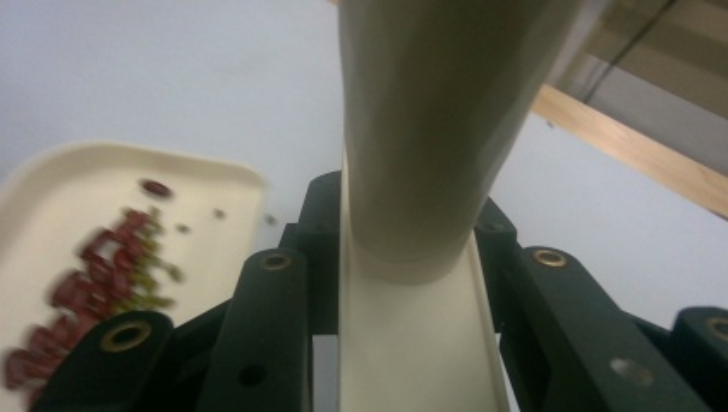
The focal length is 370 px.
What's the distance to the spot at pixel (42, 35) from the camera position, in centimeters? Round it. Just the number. 26
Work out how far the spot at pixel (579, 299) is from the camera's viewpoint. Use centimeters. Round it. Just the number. 6
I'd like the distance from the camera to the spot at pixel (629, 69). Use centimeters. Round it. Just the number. 116
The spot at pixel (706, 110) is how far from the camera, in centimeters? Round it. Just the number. 117
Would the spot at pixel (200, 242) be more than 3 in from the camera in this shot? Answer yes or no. Yes
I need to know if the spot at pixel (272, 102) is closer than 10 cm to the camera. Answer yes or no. No
